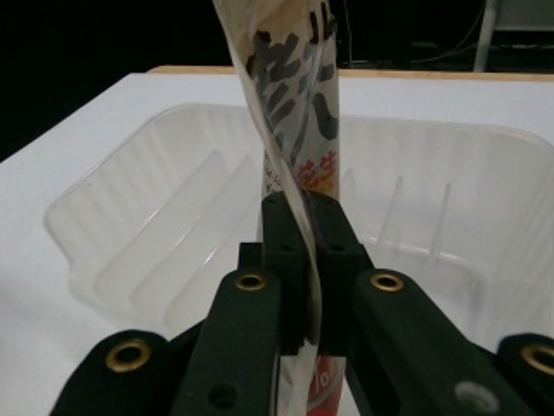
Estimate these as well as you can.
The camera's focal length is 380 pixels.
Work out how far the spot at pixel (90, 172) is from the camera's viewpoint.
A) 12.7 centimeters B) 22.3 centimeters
B
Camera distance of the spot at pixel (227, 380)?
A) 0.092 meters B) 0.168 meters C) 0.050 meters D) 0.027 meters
C
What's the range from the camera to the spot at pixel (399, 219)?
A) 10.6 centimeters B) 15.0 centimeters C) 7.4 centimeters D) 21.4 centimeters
D
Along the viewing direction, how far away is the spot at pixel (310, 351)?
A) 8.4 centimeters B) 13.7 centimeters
A
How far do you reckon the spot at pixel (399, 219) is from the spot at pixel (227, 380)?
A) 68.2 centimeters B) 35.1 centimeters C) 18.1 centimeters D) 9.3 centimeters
C
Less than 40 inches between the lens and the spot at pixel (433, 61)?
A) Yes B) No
B
